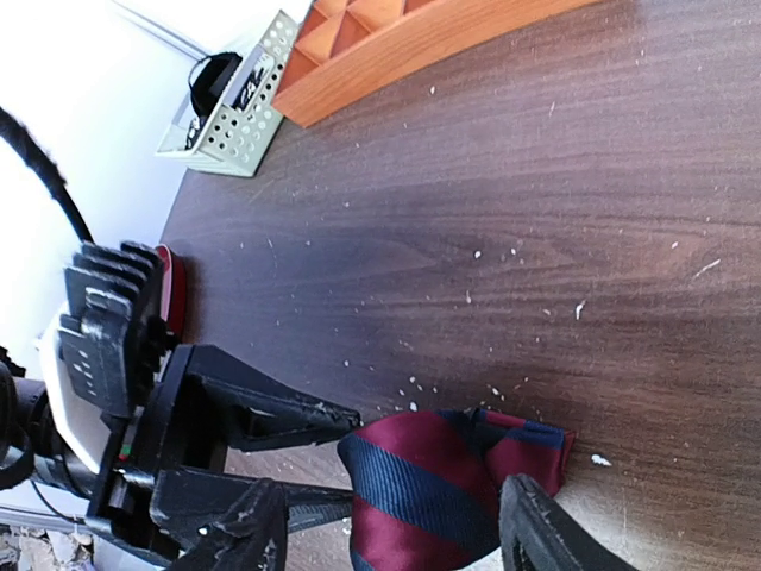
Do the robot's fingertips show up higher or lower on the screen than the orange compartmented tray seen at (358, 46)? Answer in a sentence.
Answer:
In the photo, the robot's fingertips appear lower than the orange compartmented tray seen at (358, 46).
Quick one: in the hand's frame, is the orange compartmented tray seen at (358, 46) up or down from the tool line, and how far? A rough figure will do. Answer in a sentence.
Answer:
Shift 15 cm up.
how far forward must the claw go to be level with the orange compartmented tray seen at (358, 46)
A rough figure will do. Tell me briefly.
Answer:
28 cm ahead.
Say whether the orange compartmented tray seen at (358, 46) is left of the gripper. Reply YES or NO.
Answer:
YES
